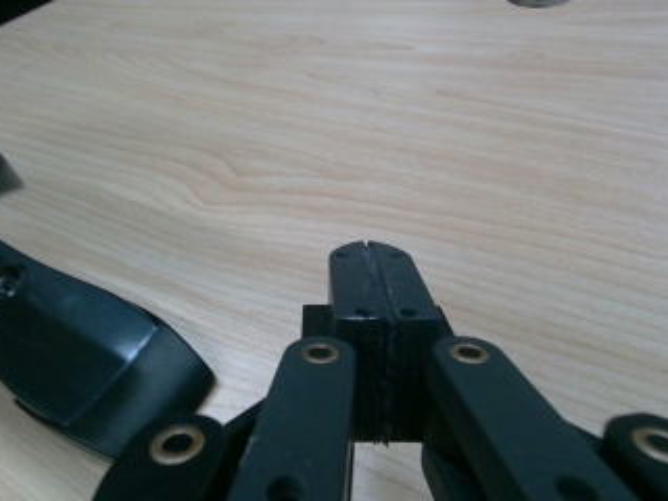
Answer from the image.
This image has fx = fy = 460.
The distance from the camera to the point at (412, 428) comes out to 7.9 cm.
From the lens, the point at (598, 97) is about 24.7 cm away.
The distance between the lens and the point at (253, 65) is 33.7 cm.
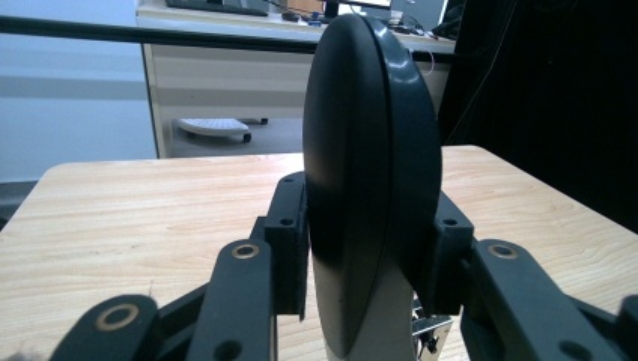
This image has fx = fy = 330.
The distance from the camera to the point at (240, 194) comes out to 45.6 cm.
From the lens, the point at (619, 33) is about 108.6 cm away.
The distance between the lens and the point at (390, 92) is 6.6 cm.
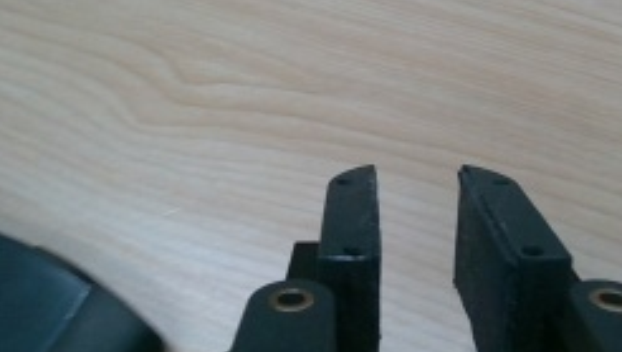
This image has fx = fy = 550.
The distance from the camera to the point at (527, 284) comes out to 6.8 cm.
From the lens, the point at (362, 125) is about 21.2 cm away.
The distance between the lens and the point at (178, 158) is 21.7 cm.
